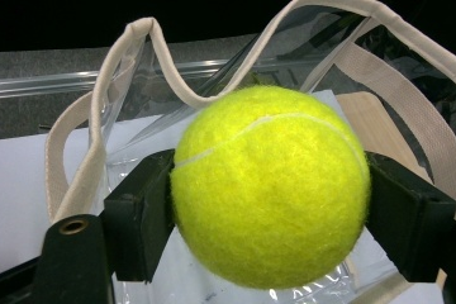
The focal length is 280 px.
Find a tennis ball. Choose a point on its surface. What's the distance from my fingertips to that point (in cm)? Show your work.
Where the fingertips would meet: pixel (264, 172), depth ≈ 11.2 cm
Tennis ball: pixel (270, 175), depth ≈ 7.1 cm
Ahead = object depth - fingertip depth = 7.1 - 11.2 = -4.1 cm
Right of the fingertips ≈ -0.2 cm
Down from the fingertips ≈ -0.2 cm
Distance = √(ahead² + right² + down²) = √((-4.1)² + (-0.2)² + (-0.2)²) = 4.1 cm
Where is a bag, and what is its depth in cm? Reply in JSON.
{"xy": [337, 50], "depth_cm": 22.8}
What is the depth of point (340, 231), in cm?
7.7
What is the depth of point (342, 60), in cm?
23.0
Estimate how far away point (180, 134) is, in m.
0.352
